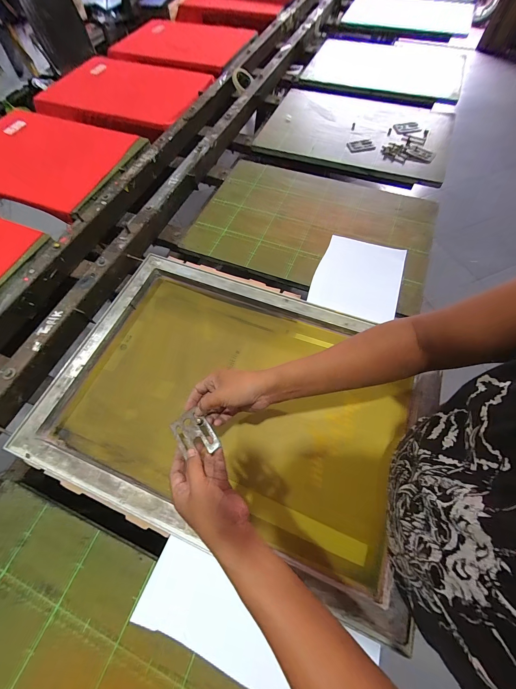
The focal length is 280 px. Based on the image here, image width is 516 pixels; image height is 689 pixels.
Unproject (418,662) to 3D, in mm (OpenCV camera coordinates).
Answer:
(195, 385, 337)

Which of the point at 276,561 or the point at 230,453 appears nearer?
the point at 276,561

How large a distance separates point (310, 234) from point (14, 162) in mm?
1104

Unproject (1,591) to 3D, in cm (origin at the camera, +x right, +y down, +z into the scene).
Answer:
(-37.3, 35.9, 40.4)

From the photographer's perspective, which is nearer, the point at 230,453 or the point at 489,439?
the point at 489,439

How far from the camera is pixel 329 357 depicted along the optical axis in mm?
402

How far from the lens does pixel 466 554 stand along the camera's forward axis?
23.3 centimetres

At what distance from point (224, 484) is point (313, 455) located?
170mm

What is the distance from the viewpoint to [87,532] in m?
0.433

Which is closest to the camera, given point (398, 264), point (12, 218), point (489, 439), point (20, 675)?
point (489, 439)

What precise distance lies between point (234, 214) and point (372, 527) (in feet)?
2.461

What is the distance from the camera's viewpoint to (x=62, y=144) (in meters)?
1.012

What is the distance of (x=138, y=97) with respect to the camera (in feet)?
4.160

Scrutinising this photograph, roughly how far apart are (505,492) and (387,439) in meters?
0.263

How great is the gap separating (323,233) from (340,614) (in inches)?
29.17

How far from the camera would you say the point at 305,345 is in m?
0.569

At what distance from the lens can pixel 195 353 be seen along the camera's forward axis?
56.4 centimetres

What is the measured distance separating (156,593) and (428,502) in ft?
1.323

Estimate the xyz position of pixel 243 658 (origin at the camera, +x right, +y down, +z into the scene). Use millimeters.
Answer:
(-19, 426, 377)

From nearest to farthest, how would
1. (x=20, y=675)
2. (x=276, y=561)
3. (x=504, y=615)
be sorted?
(x=504, y=615)
(x=276, y=561)
(x=20, y=675)

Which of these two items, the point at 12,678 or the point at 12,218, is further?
the point at 12,218

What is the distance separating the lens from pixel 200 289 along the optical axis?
629 millimetres

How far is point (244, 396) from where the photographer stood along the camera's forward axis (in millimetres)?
391
